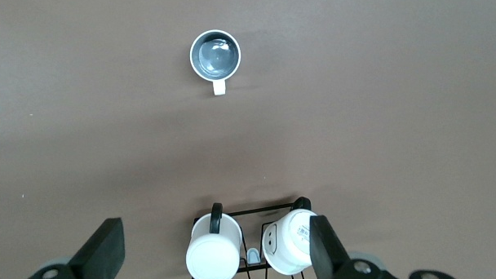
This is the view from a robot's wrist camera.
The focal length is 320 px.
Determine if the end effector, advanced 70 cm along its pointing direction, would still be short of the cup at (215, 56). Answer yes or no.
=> no
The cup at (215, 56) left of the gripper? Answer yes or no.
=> yes
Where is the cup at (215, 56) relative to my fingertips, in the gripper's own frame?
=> left: 2.5 cm / up: 10.3 cm / forward: 42.8 cm
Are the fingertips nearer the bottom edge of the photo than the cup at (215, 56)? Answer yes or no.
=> yes
